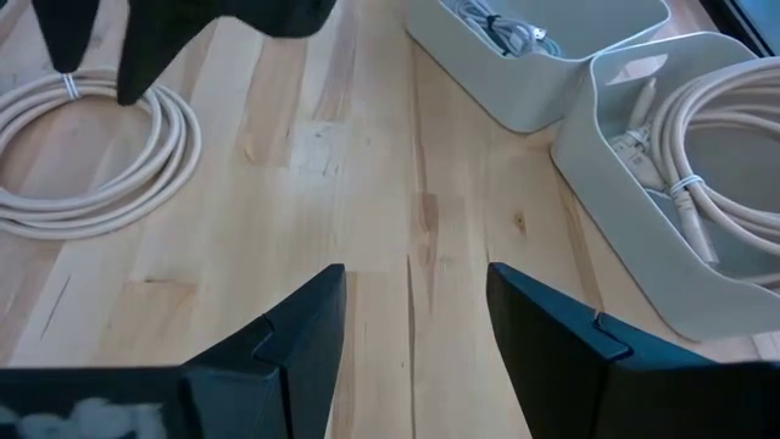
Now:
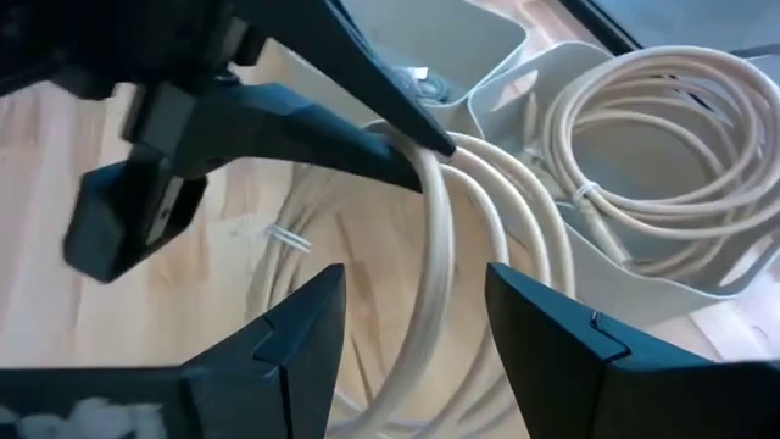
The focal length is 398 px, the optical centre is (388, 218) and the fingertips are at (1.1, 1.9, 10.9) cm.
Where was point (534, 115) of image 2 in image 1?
[649, 100]
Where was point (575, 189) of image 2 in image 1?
[677, 180]
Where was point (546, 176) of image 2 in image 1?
[646, 161]
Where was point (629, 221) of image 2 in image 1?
[728, 224]
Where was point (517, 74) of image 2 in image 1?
[645, 53]
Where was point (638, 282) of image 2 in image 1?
[724, 283]
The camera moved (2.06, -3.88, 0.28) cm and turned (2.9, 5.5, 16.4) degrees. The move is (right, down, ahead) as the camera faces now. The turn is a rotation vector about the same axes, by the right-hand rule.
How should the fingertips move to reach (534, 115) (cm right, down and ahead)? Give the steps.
Same point in image 1: (649, 100)
Lens distortion: small
Corrected for the turn = (649, 100) rotated by (-2.9, -5.5, -16.4) degrees = (557, 68)
Disparity in y = 68 - 115 = -47 px
Pixels from centre = 68 - 218 = -150 px
Depth = (focal length * move down - pixels from centre * move ahead) / disparity = (398 * (-3.88) - (-150) * 0.28) / (-47) = (-1544.24 - (-42)) / (-47) = -1502.24 / (-47) = 32.0 cm
Right of the camera: about 11.8 cm
Down from the camera: about -8.4 cm
From the fingertips = (right, down, depth) - fingertips = (11.8, -8.4, 32.0) - (1.1, 1.9, 10.9) = (10.7, -10.3, 21.1) cm
Between the fingers? no
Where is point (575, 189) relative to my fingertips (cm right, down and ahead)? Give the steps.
Same point in image 1: (677, 180)
Lens distortion: small
Corrected for the turn = (677, 180) rotated by (-2.9, -5.5, -16.4) degrees = (603, 132)
Disparity in y = 132 - 189 = -57 px
Pixels from centre = 132 - 218 = -86 px
Depth = (focal length * move down - pixels from centre * move ahead) / disparity = (398 * (-3.88) - (-86) * 0.28) / (-57) = (-1544.24 - (-24.08)) / (-57) = -1520.16 / (-57) = 26.7 cm
Right of the camera: about 12.7 cm
Down from the camera: about -2.0 cm
From the fingertips = (right, down, depth) - fingertips = (12.7, -2.0, 26.7) - (1.1, 1.9, 10.9) = (11.6, -3.9, 15.8) cm
Between the fingers? no
